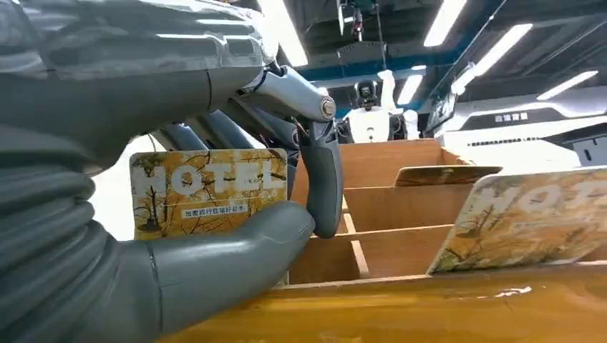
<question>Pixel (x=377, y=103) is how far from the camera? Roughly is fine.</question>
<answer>I'd estimate 2.0 m.</answer>
